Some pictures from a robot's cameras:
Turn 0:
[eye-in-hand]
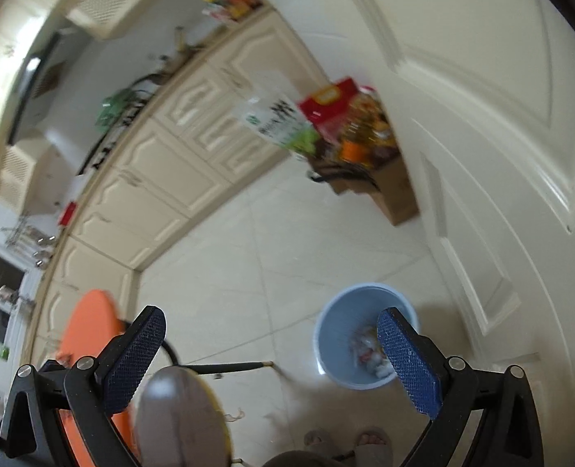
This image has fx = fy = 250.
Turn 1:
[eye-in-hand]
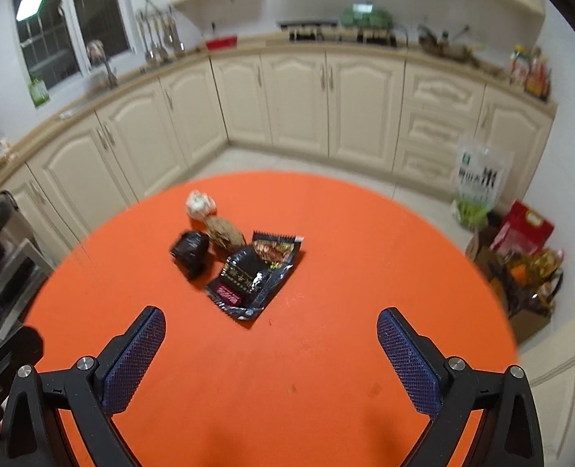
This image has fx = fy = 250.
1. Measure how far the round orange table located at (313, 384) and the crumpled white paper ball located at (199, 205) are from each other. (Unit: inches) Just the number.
8.4
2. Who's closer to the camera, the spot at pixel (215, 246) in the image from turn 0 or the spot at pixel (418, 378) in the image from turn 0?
spot at pixel (418, 378) in the image from turn 0
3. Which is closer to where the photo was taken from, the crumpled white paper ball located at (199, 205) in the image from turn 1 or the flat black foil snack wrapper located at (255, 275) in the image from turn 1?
flat black foil snack wrapper
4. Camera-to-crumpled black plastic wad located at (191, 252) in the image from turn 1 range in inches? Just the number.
8.5
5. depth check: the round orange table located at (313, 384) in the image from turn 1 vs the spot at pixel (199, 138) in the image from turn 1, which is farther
spot at pixel (199, 138) in the image from turn 1
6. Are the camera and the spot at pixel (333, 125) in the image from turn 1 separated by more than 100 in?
No.
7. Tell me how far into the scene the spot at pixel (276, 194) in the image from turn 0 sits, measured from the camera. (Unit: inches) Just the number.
53.4
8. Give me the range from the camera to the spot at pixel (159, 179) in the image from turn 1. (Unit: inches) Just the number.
54.1
